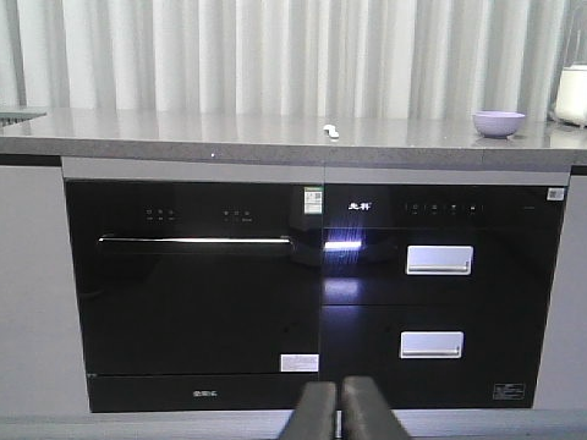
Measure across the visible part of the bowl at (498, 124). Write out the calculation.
True size ≈ 11.0 cm
Opposite edges: (475, 124), (520, 124)
Size in the image = 520 − 475 = 45 px
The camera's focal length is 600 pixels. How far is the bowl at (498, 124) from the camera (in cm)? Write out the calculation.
Distance from the camera = focal length × true size / size in the image = 600 × 11.0 / 45 = 146.7 cm
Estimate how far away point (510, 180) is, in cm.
143.3
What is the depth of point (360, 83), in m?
1.928
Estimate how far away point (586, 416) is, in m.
1.696
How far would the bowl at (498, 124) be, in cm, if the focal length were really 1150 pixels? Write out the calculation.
Distance from the camera = focal length × true size / size in the image = 1150 × 11.0 / 45 = 281.1 cm
